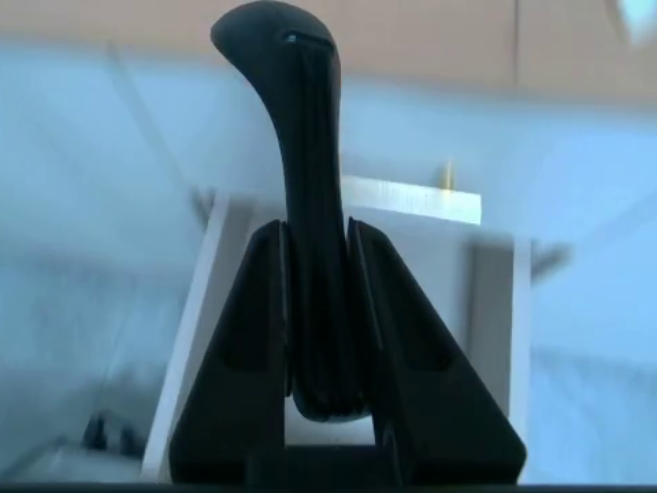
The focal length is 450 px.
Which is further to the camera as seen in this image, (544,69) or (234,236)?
(234,236)

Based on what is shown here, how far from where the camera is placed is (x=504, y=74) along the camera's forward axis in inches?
10.93

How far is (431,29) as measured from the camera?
11.10 inches

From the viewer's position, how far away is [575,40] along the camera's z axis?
0.925 ft

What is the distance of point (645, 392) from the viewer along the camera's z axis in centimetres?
94.9

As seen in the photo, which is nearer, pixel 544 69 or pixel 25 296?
pixel 544 69

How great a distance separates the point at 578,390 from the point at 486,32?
88.5cm

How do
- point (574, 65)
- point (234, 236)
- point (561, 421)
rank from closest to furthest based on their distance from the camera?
point (574, 65) < point (234, 236) < point (561, 421)

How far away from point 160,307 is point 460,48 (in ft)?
2.920

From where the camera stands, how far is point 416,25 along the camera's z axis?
0.927 feet

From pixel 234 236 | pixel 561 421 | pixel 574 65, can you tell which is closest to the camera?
pixel 574 65

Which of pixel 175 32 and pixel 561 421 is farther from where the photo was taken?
pixel 561 421

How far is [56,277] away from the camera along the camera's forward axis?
1.001m

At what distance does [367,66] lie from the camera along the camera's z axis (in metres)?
0.276

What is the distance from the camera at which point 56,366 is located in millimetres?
950

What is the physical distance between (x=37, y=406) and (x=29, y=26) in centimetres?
93.6

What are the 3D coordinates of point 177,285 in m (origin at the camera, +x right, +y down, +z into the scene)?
(-0.351, 0.091, 1.003)

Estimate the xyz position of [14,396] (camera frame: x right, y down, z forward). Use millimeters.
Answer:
(-707, 339, 932)

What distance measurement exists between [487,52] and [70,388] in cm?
103.7

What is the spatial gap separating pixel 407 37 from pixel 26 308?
1.070 metres

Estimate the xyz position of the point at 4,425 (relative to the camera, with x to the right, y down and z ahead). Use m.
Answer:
(-0.720, 0.399, 0.919)

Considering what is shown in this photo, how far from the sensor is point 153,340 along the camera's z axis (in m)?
0.973

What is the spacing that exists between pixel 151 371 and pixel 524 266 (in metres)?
0.785
